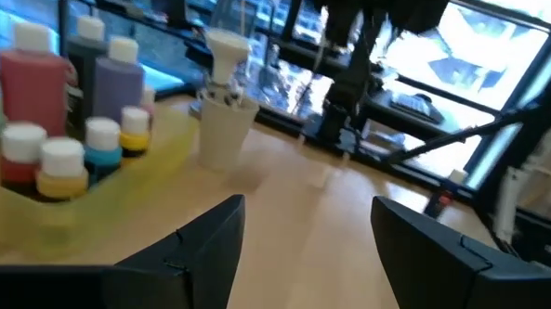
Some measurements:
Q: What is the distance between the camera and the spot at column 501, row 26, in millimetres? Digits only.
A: 2693
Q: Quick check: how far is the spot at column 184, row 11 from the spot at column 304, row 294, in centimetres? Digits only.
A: 229.1
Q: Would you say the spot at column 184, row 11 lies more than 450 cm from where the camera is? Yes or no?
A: No
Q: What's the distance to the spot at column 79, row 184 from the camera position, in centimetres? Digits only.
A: 24.4
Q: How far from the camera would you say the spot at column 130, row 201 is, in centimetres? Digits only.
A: 33.0
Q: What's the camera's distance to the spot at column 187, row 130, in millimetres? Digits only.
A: 420
